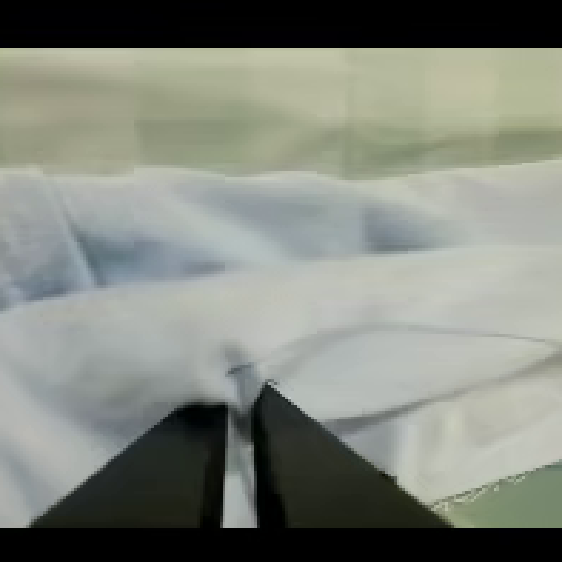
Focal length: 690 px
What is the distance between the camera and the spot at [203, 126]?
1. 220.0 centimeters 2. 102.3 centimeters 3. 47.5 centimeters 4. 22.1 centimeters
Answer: 4
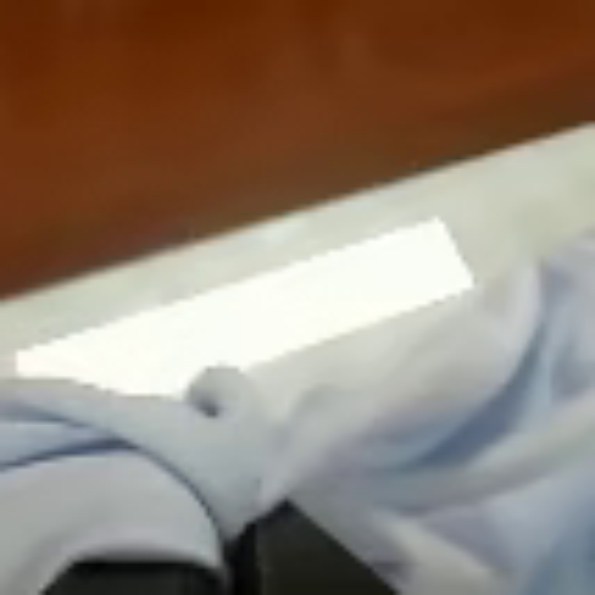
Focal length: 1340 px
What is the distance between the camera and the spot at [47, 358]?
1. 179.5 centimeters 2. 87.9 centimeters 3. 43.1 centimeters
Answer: 2
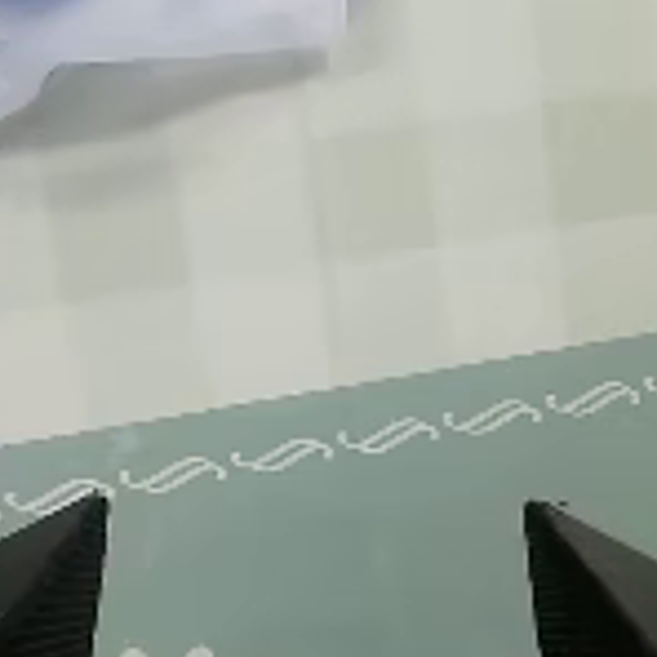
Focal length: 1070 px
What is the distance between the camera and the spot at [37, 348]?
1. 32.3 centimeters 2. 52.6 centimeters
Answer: 1
